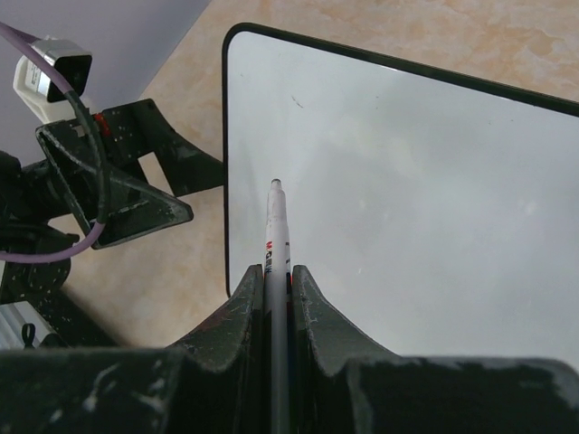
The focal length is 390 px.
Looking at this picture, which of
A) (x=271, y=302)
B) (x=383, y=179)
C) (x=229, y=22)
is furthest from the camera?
(x=229, y=22)

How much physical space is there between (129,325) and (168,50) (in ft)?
1.407

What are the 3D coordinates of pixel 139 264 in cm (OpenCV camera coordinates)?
(-20.3, 6.5, 53.1)

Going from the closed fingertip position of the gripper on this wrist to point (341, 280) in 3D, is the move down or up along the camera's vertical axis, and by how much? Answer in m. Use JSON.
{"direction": "down", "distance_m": 0.030}

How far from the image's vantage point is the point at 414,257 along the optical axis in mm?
264

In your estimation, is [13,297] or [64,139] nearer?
[64,139]

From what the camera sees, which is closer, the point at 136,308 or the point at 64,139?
the point at 64,139

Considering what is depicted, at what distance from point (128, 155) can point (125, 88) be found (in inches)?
13.79

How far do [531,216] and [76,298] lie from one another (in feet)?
1.865

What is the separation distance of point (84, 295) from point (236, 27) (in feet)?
1.472

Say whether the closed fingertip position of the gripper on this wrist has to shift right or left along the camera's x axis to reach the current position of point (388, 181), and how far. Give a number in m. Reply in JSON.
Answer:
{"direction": "right", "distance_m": 0.066}

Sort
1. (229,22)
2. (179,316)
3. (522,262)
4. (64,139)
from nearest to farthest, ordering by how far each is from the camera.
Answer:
1. (522,262)
2. (64,139)
3. (179,316)
4. (229,22)

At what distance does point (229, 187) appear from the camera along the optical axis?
0.355 m

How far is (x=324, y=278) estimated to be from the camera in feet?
1.080

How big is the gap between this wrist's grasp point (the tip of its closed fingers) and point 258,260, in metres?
0.230

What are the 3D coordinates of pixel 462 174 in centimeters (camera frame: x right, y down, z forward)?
(9.8, -2.4, 21.9)

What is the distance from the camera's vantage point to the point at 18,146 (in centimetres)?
58.4

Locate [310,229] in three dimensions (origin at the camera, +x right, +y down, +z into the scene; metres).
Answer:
(0.017, 0.010, 0.313)

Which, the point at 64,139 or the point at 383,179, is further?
the point at 64,139

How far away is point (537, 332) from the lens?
0.232m

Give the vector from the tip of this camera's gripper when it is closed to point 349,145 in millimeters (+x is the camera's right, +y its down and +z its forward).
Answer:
(42, -69, 109)

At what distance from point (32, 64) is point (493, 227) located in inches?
13.59

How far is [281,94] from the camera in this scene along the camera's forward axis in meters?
0.274

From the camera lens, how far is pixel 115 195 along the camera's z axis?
30.0 cm

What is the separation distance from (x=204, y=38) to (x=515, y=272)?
0.557 meters

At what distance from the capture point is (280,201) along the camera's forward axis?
0.176 metres

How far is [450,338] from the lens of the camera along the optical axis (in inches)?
10.80
